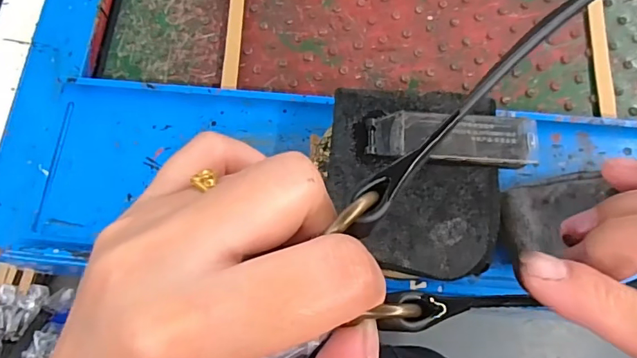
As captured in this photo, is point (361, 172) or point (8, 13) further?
point (8, 13)

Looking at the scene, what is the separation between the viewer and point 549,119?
20.14 inches

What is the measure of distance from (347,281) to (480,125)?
363 mm

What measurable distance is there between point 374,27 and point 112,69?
1.057 ft

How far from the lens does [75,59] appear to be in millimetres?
550

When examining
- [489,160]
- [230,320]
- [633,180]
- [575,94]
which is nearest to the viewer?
[230,320]

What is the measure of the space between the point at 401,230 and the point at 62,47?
453 millimetres

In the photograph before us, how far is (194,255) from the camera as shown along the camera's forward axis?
0.100 metres

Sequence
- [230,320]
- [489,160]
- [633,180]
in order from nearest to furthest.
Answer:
[230,320], [633,180], [489,160]

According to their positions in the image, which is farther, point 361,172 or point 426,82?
point 426,82

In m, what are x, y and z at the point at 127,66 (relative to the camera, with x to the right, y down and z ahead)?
(-0.232, -0.136, 0.564)

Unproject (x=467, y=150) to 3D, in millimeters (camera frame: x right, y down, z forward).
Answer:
(133, -26, 416)

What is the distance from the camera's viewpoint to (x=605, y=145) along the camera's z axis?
1.671ft

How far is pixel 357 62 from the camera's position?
22.08 inches

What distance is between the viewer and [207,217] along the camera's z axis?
0.105 meters

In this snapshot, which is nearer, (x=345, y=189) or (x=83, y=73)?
(x=345, y=189)

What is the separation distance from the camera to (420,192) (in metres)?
0.425

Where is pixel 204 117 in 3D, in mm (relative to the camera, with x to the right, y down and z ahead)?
(-127, -69, 521)

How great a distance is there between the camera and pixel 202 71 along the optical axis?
0.564 meters

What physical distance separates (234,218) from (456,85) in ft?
1.638

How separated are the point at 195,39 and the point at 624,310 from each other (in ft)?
1.818

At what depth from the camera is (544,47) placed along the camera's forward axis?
0.580m

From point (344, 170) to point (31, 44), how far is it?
1.375 ft
